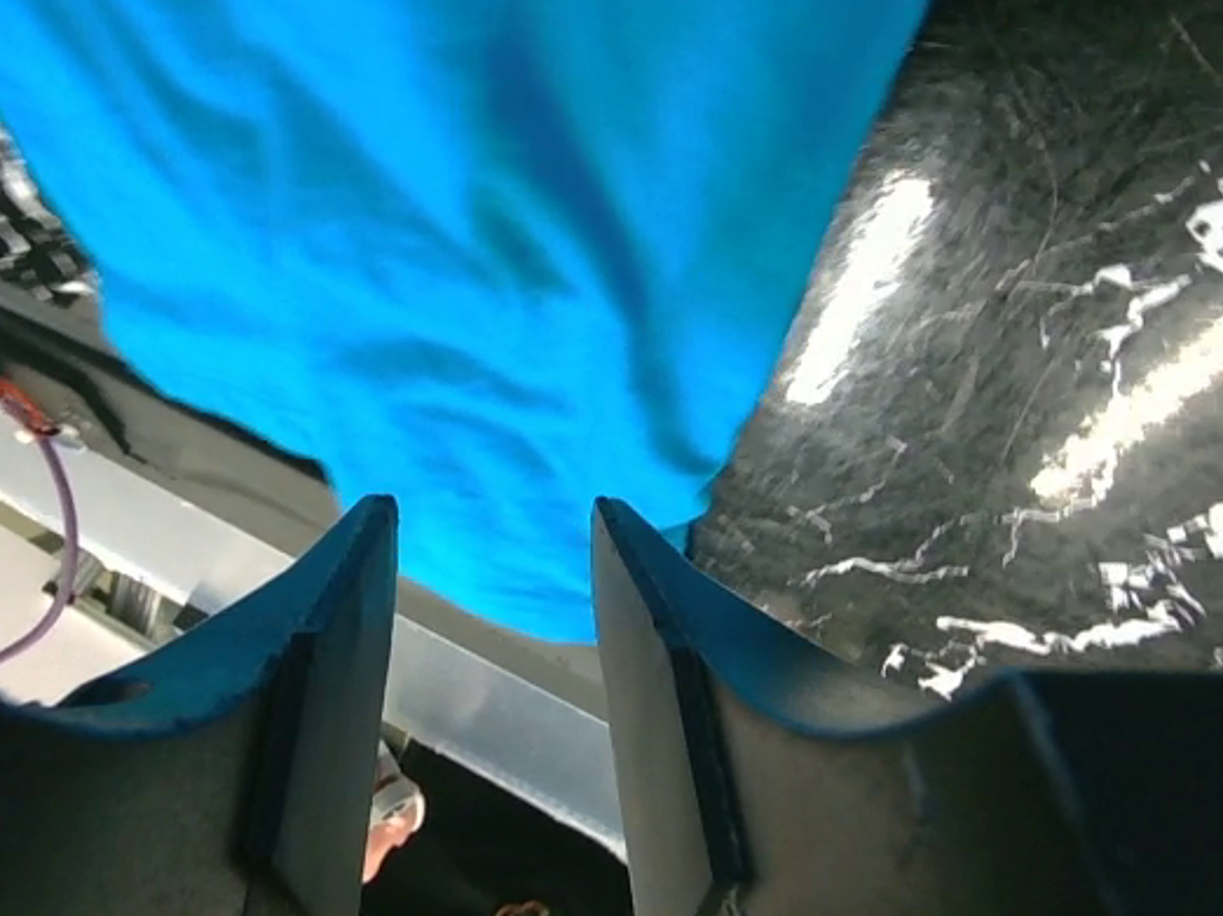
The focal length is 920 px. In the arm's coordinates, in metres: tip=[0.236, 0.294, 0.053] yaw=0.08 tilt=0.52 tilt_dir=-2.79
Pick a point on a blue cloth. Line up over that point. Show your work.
Blue cloth: pixel (441, 137)
Going straight down, the gripper lands at: (595, 339)
Offset right in the picture ≈ -0.029 m
Offset up in the picture ≈ 0.037 m
Picture right, in the arm's axes = (cos(yaw), sin(yaw)) = (cos(0.08), sin(0.08)) = (0.997, 0.080)
Picture up, in the arm's axes = (-sin(yaw), cos(yaw)) = (-0.080, 0.997)
Move = offset right × picture right + offset up × picture up = -0.029 × (0.997, 0.080) + 0.037 × (-0.080, 0.997) = (-0.032, 0.035) m
New position = tip + move = (0.236, 0.294) + (-0.032, 0.035) = (0.204, 0.329) m
Length of the move = √((-0.032)² + 0.035²) = 0.047 m
Lined up before the move (within 0.02 m)? 0.047 ≥ 0.02, so no
